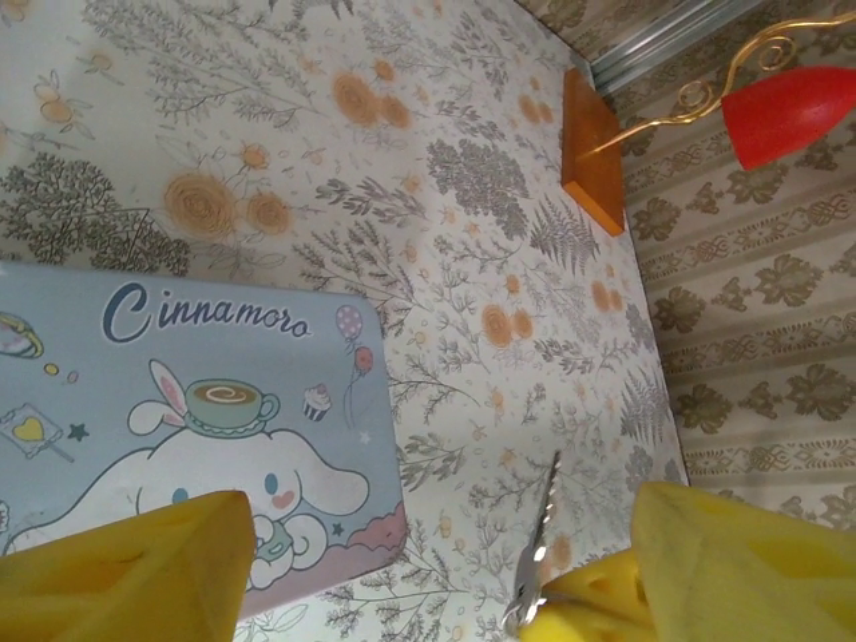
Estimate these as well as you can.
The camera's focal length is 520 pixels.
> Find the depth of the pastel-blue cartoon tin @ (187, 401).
19 cm.
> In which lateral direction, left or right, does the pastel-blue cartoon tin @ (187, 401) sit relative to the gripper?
Left.
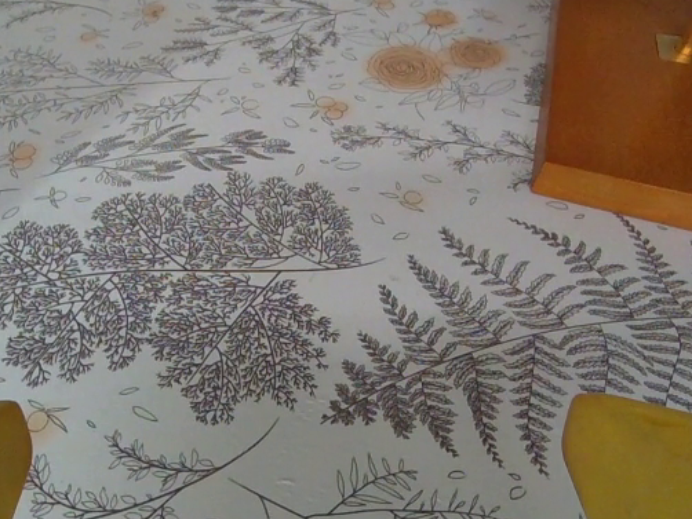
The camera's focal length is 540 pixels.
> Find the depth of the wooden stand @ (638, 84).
25 cm.
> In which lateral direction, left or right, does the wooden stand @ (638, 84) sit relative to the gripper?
Right.
